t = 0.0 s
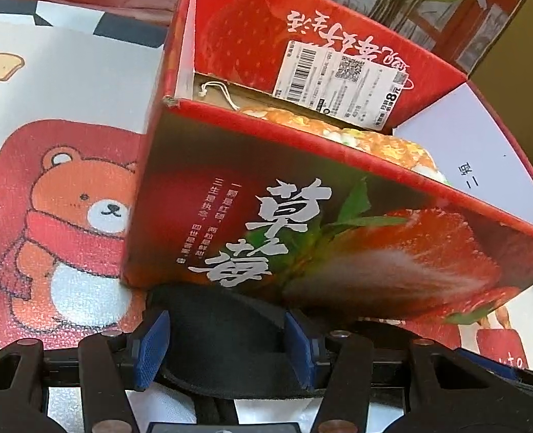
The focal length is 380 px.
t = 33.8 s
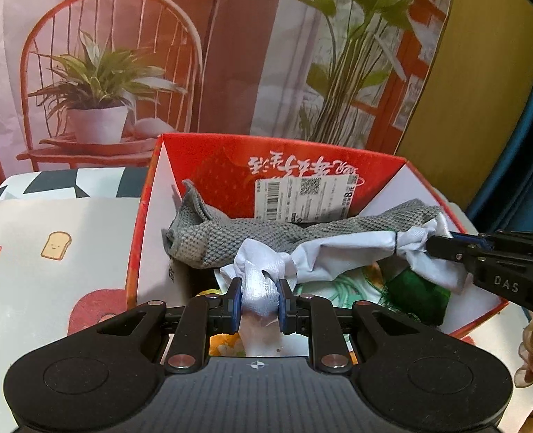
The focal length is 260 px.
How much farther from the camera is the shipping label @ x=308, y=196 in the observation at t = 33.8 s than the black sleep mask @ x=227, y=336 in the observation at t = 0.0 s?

124 mm

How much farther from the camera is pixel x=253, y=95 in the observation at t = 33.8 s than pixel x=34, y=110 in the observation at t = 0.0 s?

216 mm

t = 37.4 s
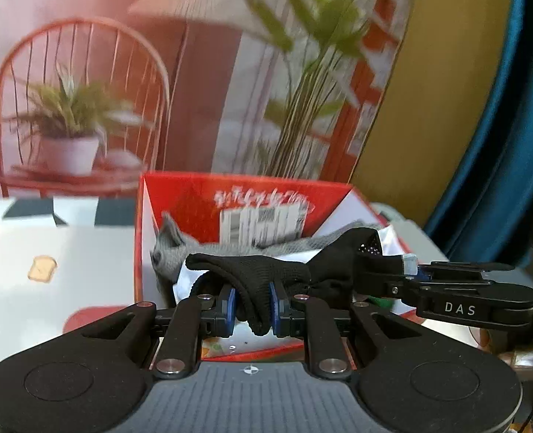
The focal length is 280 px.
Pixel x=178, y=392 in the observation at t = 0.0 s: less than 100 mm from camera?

nope

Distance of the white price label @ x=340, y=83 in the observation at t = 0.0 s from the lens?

340 mm

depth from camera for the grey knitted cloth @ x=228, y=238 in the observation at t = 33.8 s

192 mm

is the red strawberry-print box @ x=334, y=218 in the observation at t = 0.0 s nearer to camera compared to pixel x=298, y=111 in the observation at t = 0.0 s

yep

